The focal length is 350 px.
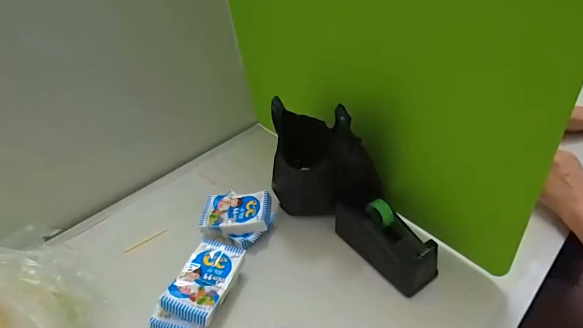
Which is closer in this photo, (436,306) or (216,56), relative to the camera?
(436,306)

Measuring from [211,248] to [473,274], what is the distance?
36.3 centimetres

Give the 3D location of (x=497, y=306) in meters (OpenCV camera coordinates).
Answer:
(0.257, 0.178, 0.440)

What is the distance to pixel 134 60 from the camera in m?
0.586

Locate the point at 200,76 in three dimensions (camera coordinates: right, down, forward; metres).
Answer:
(-0.181, -0.174, 0.703)

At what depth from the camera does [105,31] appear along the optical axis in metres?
0.534

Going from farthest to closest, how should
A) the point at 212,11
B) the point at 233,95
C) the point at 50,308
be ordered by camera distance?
the point at 233,95 → the point at 212,11 → the point at 50,308

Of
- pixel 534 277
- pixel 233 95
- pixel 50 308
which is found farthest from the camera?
pixel 233 95

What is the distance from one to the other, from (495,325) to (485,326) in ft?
0.038

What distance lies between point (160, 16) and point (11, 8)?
0.231m

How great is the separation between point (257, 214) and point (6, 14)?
0.408 metres

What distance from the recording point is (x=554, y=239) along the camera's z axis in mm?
501

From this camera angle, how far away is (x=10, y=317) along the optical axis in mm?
410

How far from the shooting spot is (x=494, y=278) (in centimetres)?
46.2

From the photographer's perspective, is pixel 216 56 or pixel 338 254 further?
pixel 216 56

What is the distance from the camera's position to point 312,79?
2.747 feet

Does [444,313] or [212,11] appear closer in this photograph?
[444,313]

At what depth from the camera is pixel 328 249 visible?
0.545 m

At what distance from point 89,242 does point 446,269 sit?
58.7 centimetres

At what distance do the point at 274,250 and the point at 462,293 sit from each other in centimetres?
26.6

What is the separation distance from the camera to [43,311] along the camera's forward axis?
15.89 inches

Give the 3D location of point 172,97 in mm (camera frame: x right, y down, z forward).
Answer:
(-223, -125, 661)

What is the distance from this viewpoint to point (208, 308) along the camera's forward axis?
0.433 meters
